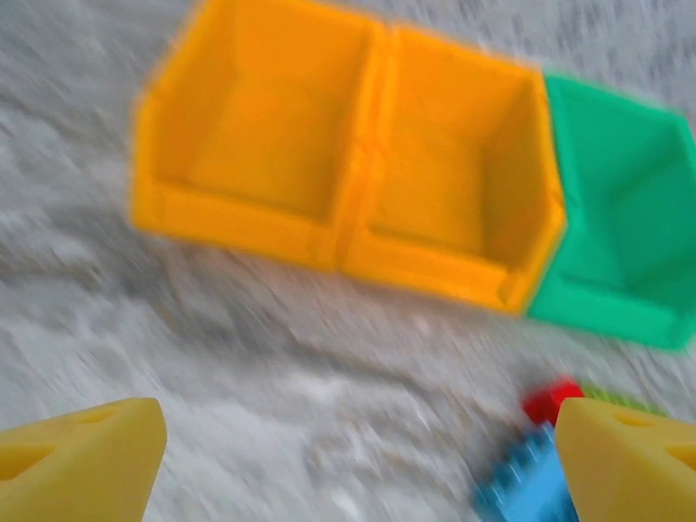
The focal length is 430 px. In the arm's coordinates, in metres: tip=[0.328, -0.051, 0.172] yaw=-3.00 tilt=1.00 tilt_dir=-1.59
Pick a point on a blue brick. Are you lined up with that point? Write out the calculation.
Blue brick: pixel (525, 489)
Where the gripper would land if it went straight down: (289, 474)
Error right in the image ≈ 0.119 m
Error up in the image ≈ -0.007 m
Image right, in the arm's axes = (cos(yaw), sin(yaw)) = (cos(-3.00), sin(-3.00)) = (-0.990, -0.141)
Image up, in the arm's axes = (-sin(yaw), cos(yaw)) = (0.141, -0.990)
Move = error right · image right + error up · image up = 0.119 · (-0.990, -0.141) + (-0.007) · (0.141, -0.990) = (-0.119, -0.010) m
New position = tip + move = (0.328, -0.051) + (-0.119, -0.010) = (0.209, -0.061) m
Length of the move = √((-0.119)² + (-0.010)²) = 0.119 m
Lined up (within 0.02 m)? 0.119 ≥ 0.02, so no
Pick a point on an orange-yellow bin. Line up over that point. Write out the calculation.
Orange-yellow bin: pixel (312, 135)
Where the gripper would land if it went straight down: (289, 474)
Error right in the image ≈ -0.002 m
Error up in the image ≈ 0.238 m
Image right, in the arm's axes = (cos(yaw), sin(yaw)) = (cos(-3.00), sin(-3.00)) = (-0.990, -0.141)
Image up, in the arm's axes = (-sin(yaw), cos(yaw)) = (0.141, -0.990)
Move = error right · image right + error up · image up = -0.002 · (-0.990, -0.141) + 0.238 · (0.141, -0.990) = (0.036, -0.235) m
New position = tip + move = (0.328, -0.051) + (0.036, -0.235) = (0.364, -0.286) m
Length of the move = √(0.036² + (-0.235)²) = 0.238 m
Lined up before the move (within 0.02 m)? 0.238 ≥ 0.02, so no
